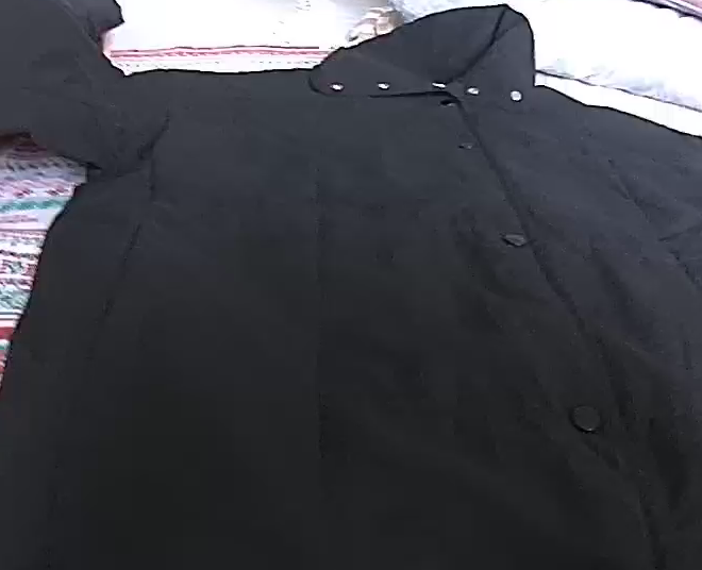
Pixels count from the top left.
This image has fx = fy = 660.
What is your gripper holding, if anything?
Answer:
No gripper or held object is visible
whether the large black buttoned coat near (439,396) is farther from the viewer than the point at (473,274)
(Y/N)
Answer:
N
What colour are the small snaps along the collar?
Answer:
Silver or whitish
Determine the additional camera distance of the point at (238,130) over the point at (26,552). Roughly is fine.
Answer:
It's 31 centimeters farther away.
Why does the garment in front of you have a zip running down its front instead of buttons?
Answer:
No zip can be seen on its front; it has round buttons.
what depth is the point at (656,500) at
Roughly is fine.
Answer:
Maybe 24 centimeters.
